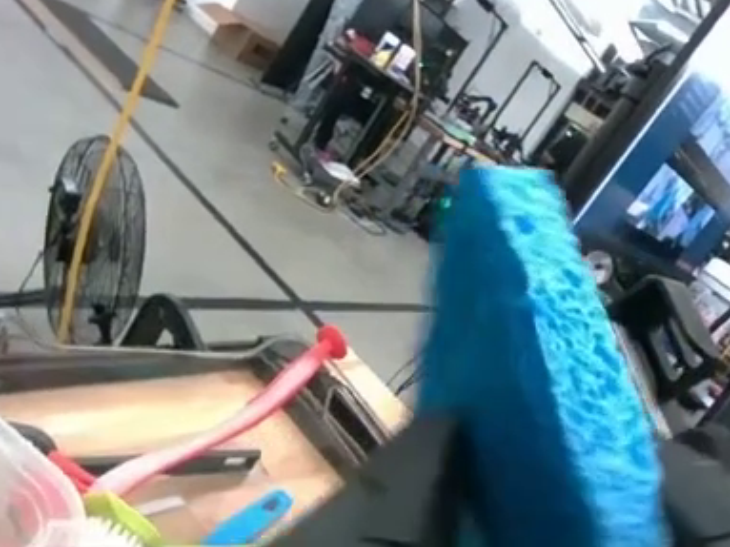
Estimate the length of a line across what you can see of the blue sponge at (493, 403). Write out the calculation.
Actual size ≈ 3.2 cm
Edges: (419, 415), (632, 383)
Size in the image = √((632 − 419)² + (415 − 383)²) = 215 px
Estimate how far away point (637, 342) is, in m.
0.22
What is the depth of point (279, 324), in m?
2.53
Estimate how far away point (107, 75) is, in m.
3.51
